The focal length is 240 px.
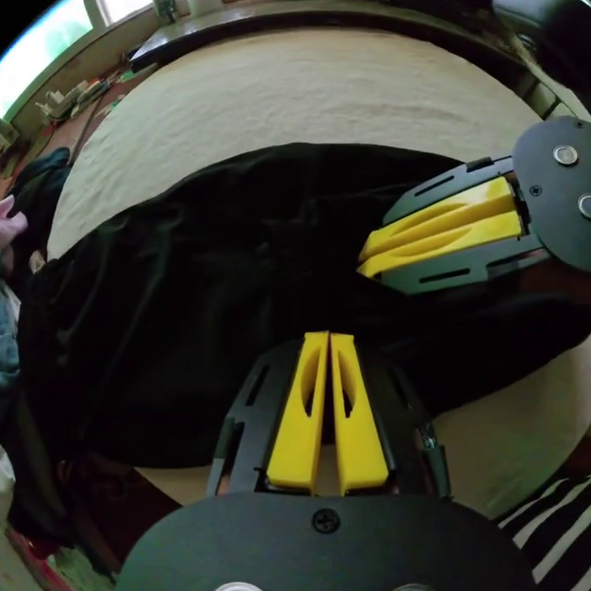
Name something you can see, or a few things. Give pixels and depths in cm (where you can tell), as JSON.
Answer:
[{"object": "black pants", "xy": [200, 282], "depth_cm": 22.8}, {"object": "beige bed", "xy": [301, 86]}]

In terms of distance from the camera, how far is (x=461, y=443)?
175 mm

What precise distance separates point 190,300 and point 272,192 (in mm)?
137

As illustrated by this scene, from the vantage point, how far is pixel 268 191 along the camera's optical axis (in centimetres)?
24.5

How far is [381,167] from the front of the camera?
255 millimetres

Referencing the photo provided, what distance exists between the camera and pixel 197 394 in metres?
0.197

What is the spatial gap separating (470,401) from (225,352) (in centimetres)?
25.4

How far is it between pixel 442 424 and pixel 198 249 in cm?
30.5

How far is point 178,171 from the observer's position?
0.935ft

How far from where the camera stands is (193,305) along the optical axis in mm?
222

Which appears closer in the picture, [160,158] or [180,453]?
[180,453]

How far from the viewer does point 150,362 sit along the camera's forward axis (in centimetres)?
20.9

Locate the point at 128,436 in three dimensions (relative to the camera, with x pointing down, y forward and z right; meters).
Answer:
(0.137, 0.191, -0.186)

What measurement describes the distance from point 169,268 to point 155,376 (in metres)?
0.105

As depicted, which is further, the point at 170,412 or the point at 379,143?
the point at 379,143

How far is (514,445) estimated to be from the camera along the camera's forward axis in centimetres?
16.4

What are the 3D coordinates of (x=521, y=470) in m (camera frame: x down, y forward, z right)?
(0.210, 0.151, 0.283)

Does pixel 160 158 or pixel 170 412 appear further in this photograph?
pixel 160 158
